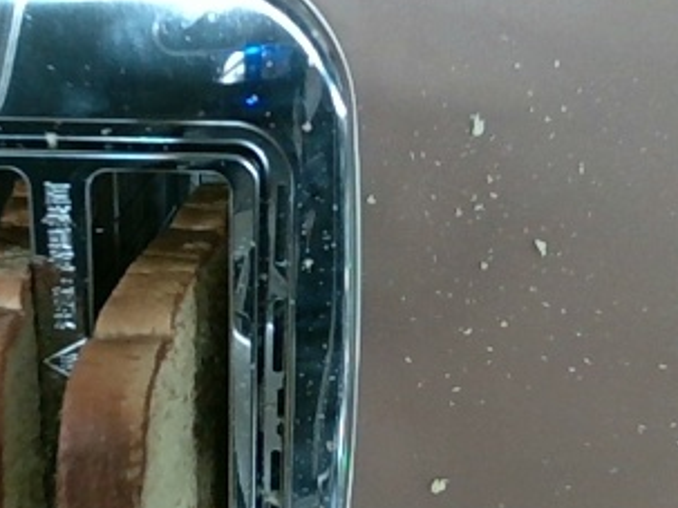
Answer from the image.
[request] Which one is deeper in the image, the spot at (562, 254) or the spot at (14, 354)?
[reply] The spot at (562, 254)
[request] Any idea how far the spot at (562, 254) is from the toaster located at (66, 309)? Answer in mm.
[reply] Approx. 264 mm
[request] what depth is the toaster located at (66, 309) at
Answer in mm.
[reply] Approx. 221 mm
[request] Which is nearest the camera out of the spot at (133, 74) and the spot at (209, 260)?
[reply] The spot at (133, 74)
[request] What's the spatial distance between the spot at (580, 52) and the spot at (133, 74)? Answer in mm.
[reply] Approx. 247 mm
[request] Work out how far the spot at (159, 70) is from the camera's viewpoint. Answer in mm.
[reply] Approx. 205 mm
